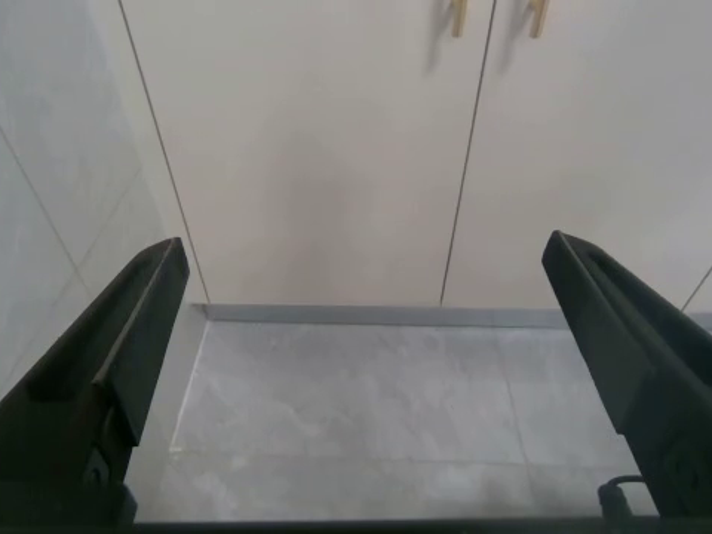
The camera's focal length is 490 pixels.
In the comparison between point (287, 457) and the cupboard doors at (454, 134), the closer to the camera is the cupboard doors at (454, 134).
Point (396, 303) has a depth from the camera of 774 millimeters.
The estimated distance from point (515, 346) to the cupboard doors at (454, 134) is 417 millimeters.
The estimated depth of point (479, 473) from the camera is 693 millimeters.
